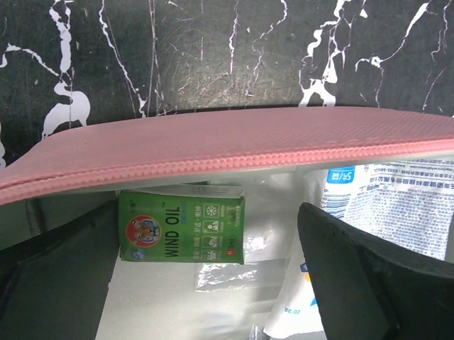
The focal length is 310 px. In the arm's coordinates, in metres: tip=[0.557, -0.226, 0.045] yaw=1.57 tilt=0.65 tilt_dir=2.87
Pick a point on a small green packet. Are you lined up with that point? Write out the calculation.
Small green packet: pixel (181, 219)
Spot straight below the gripper: (209, 209)
Offset right in the picture: about -0.015 m
Offset up in the picture: about -0.001 m
Picture right, in the arm's axes = (cos(yaw), sin(yaw)) = (cos(1.57), sin(1.57)) = (0.001, 1.000)
Picture up, in the arm's axes = (-sin(yaw), cos(yaw)) = (-1.000, 0.001)
Move = offset right * picture right + offset up * picture up = -0.015 * (0.001, 1.000) + (-0.001) * (-1.000, 0.001) = (0.001, -0.015) m
Target = tip + move = (0.557, -0.226) + (0.001, -0.015) = (0.558, -0.241) m
Distance to move = sqrt(0.001^2 + (-0.015)^2) = 0.015 m
Lined up (within 0.02 m)? 0.015 < 0.02, so yes
